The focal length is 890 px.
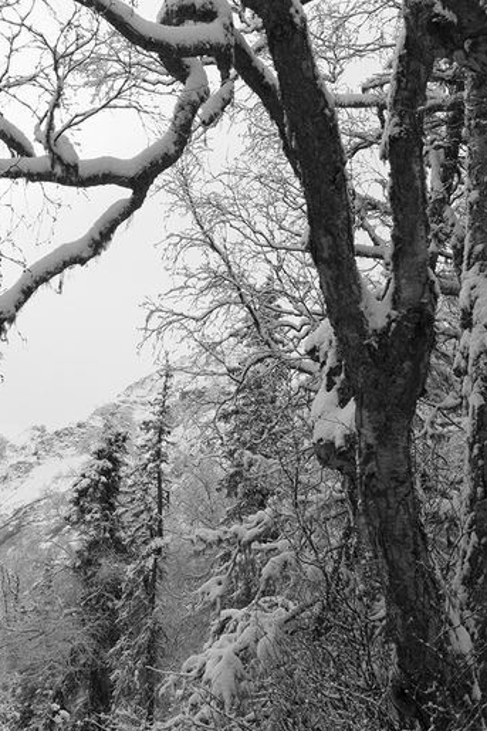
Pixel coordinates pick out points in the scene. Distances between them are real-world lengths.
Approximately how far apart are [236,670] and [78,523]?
18112mm

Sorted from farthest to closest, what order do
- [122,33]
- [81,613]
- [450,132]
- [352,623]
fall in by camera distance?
[81,613] > [450,132] > [352,623] > [122,33]

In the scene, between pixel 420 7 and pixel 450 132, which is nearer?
pixel 420 7

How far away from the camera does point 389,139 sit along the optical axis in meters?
5.26

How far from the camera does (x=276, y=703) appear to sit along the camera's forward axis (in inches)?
248

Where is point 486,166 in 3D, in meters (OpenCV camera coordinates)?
(1.73, -1.44, 6.47)

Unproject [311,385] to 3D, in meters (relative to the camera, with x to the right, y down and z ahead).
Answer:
(0.66, 0.17, 9.09)

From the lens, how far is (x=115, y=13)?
4694 mm

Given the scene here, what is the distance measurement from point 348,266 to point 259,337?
14.2 ft

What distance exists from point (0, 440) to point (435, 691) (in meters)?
16.4

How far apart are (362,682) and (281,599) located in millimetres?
1651

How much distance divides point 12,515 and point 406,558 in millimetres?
77011

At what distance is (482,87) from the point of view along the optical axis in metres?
6.42

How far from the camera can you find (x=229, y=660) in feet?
23.2

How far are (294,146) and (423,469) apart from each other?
13.1 ft

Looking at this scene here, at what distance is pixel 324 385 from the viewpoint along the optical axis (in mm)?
6279

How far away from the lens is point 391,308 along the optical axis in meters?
5.40

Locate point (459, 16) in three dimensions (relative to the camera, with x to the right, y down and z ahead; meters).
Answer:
(1.15, -1.86, 4.68)

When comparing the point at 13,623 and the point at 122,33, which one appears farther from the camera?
the point at 13,623

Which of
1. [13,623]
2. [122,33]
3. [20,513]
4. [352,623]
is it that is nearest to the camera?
[122,33]

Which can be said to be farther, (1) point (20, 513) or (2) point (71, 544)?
(1) point (20, 513)

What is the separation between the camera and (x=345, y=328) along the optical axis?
545 centimetres

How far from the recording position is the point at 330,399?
603cm
